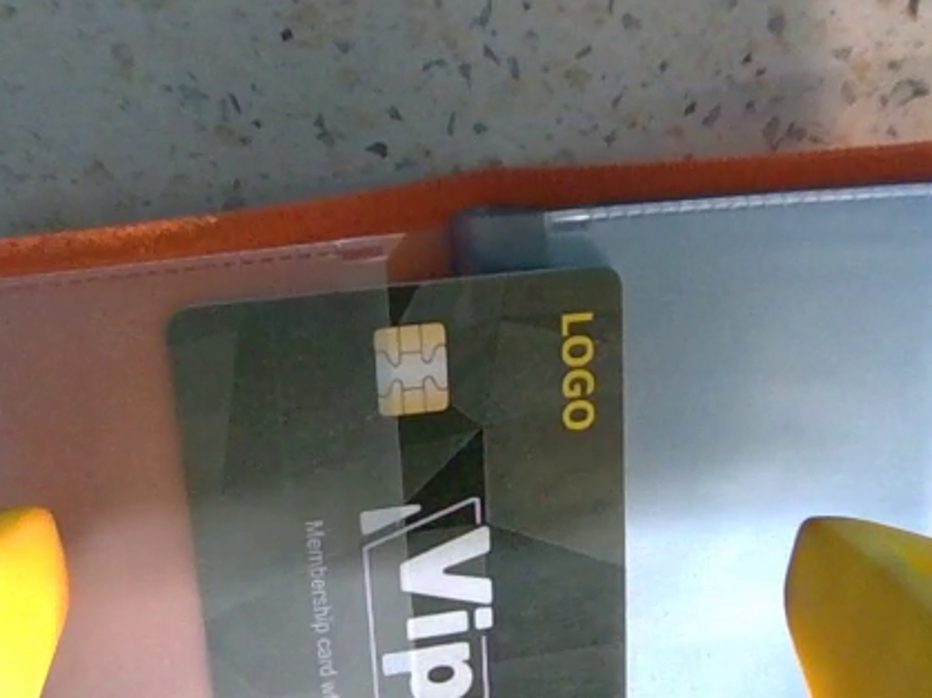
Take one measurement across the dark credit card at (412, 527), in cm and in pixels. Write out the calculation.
True span ~ 5.2 cm
Opposite edges: (197, 533), (624, 522)
Span in the image = sqrt((624 - 197)**2 + (533 - 522)**2) = 427 px
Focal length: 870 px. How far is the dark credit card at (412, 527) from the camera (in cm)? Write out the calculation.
Distance = focal length * true span / span in the image = 870 * 5.2 / 427 = 10.6 cm
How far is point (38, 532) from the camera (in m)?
0.089
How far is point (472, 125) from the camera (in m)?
0.113
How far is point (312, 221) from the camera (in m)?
0.100
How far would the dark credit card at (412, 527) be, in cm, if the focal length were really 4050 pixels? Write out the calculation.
Distance = focal length * true span / span in the image = 4050 * 5.2 / 427 = 49.3 cm
